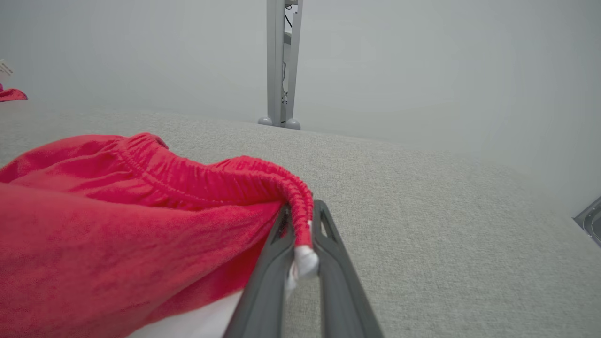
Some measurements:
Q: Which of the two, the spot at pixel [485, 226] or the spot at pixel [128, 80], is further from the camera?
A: The spot at pixel [128, 80]
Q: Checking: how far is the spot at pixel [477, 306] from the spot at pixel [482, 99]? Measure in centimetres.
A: 54.4 centimeters
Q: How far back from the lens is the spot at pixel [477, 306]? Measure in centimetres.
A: 14.7 centimeters
